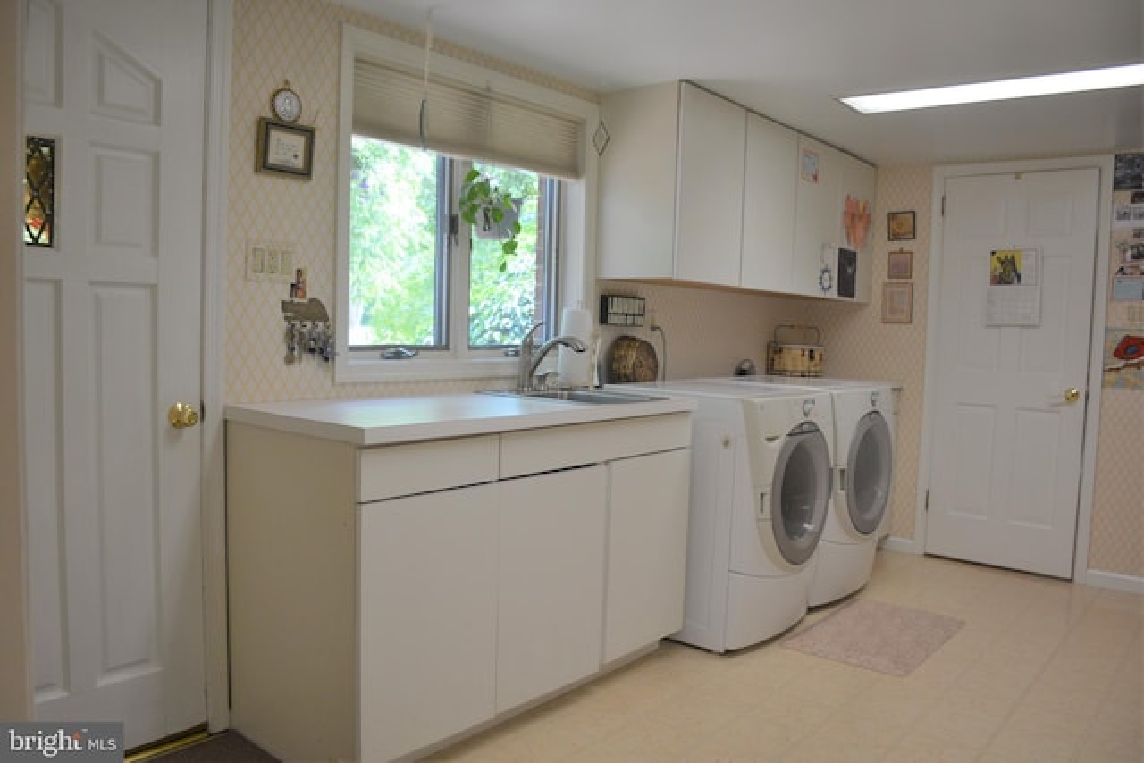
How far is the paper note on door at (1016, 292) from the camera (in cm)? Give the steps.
Endpoints: (1012, 248), (1012, 326)
Physical size ~ 40.1 cm
Size in the image = 326 - 248 = 78 px
Focal length ~ 860 px
Depth = focal length * physical size / size in the image = 860 * 40.1 / 78 = 442.1 cm
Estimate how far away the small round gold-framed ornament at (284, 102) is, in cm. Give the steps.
Endpoints: (287, 81), (287, 122)
Physical size ~ 12.1 cm
Size in the image = 122 - 81 = 41 px
Depth = focal length * physical size / size in the image = 860 * 12.1 / 41 = 253.8 cm
